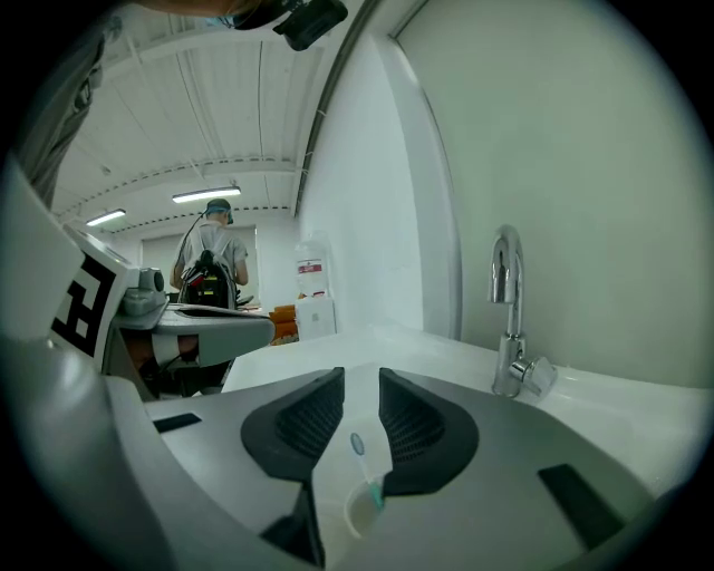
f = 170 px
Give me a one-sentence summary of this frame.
A fisheye view past two black gripper fingers shows a cup holding a toothbrush-like item on a white counter with a sink faucet, and a person wearing a backpack stands in the room behind.
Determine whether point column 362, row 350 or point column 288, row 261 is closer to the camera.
point column 362, row 350
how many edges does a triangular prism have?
9 edges
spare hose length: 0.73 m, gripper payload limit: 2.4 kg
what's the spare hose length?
0.73 m
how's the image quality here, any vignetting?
Yes, it's a fisheye image with heavy black vignetting at the corners.
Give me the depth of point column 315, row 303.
around 51.3 inches
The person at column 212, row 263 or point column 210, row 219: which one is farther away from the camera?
point column 210, row 219
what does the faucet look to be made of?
It looks like shiny chromed metal.
